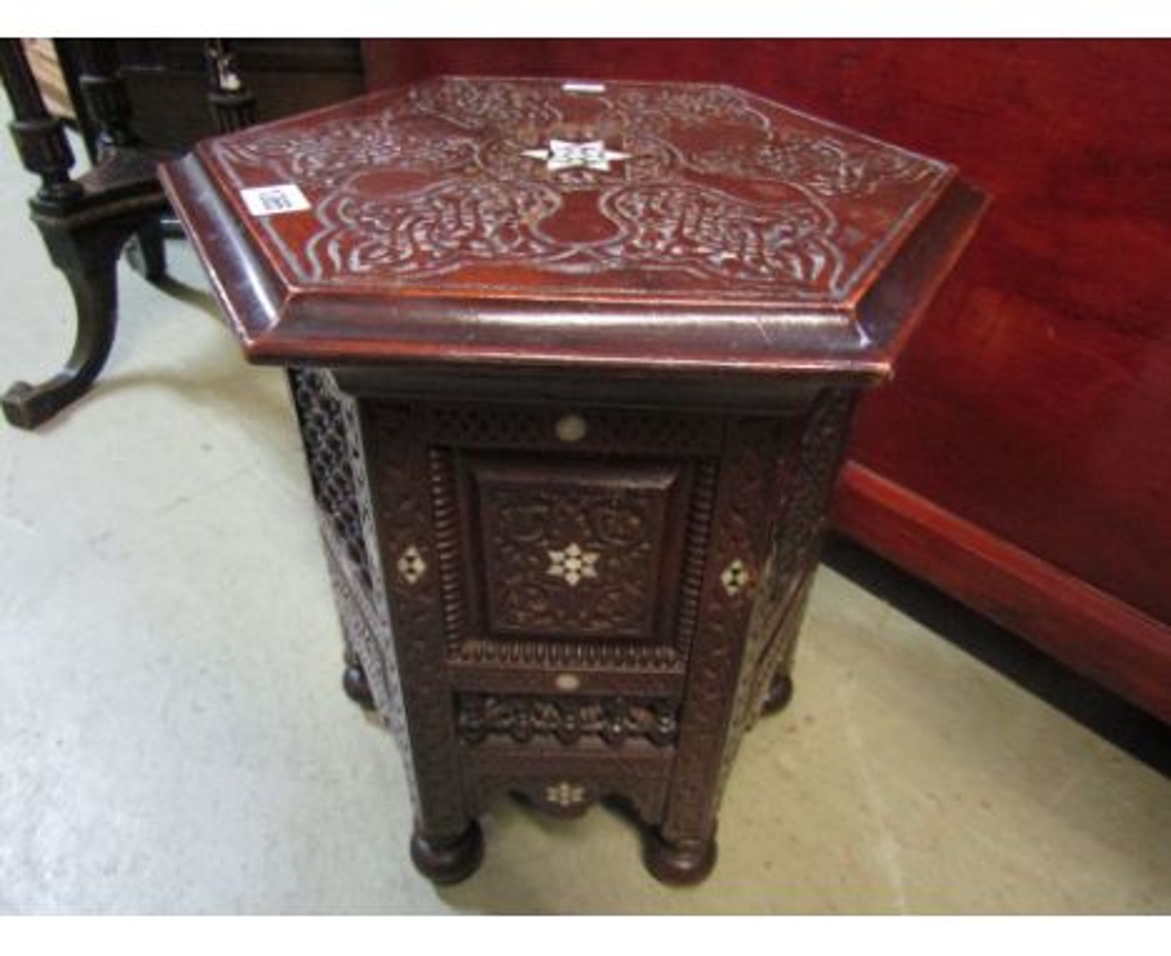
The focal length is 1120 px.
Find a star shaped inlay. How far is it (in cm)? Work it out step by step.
Location: (576, 156)
Edge pixels: (524, 153), (629, 156)
Span in the image = √((629 - 524)² + (156 - 153)²) = 105 px
Actual span ≈ 5.0 cm
Distance = focal length × actual span / span in the image = 1120 × 5.0 / 105 = 53.3 cm
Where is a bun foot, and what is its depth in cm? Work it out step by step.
Location: (679, 859)
Edge pixels: (644, 854), (714, 864)
Span in the image = √((714 - 644)² + (864 - 854)²) = 71 px
Actual span ≈ 4.0 cm
Distance = focal length × actual span / span in the image = 1120 × 4.0 / 71 = 63.1 cm
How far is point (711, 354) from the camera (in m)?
0.395
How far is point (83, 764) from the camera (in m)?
0.690
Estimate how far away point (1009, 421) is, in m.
0.708
